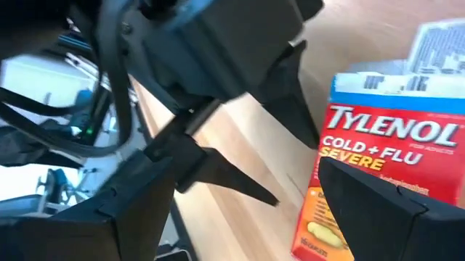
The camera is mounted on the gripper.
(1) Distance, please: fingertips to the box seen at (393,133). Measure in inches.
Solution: Close to 3.2 in.
